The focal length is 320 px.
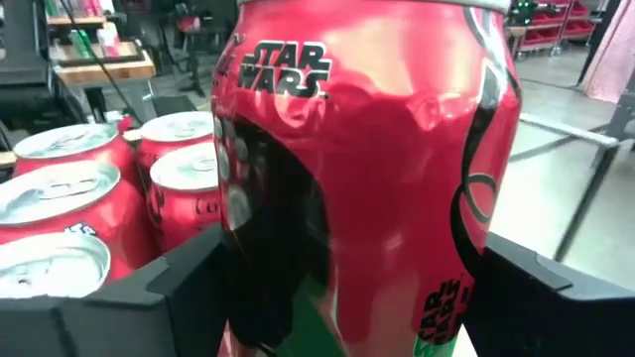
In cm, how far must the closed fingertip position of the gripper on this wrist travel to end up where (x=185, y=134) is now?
15.1

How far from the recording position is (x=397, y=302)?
0.066 metres

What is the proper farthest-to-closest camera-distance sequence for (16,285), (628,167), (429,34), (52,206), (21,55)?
(628,167) > (21,55) > (52,206) > (16,285) > (429,34)

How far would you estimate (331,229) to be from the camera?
61 mm

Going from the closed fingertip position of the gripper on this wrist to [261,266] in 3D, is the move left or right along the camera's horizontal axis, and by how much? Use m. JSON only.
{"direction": "left", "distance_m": 0.022}

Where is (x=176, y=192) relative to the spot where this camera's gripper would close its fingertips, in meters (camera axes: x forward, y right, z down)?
(0.042, -0.076, -0.011)

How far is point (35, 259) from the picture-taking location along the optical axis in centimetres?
11.8

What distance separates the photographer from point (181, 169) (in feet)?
0.563

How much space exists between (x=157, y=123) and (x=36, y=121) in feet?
1.131

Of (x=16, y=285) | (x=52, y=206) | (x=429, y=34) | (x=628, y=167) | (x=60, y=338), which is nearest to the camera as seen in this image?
(x=60, y=338)

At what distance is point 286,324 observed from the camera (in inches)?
2.77

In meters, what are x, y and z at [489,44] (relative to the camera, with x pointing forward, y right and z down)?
(0.061, 0.033, -0.025)

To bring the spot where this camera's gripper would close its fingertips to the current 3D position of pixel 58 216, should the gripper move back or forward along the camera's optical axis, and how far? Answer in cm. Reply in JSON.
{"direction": "forward", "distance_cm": 2.6}

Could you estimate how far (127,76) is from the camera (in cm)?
140.8

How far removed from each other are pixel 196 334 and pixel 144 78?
164.1 cm

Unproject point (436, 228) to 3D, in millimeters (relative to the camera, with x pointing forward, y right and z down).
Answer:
(62, 23, 10)

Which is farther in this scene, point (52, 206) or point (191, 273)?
point (52, 206)

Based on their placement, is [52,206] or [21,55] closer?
[52,206]

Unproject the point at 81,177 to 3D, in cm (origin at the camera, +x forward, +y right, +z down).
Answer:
(16.5, -12.1, 0.0)

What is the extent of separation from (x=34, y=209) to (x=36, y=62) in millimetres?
440

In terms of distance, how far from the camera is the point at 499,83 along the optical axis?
0.197 feet

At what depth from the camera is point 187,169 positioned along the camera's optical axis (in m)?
0.172

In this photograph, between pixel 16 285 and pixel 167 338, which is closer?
pixel 167 338

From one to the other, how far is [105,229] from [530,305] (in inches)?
6.12

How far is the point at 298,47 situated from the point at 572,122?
3532 millimetres

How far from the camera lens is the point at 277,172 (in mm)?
60

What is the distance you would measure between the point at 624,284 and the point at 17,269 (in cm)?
201.8
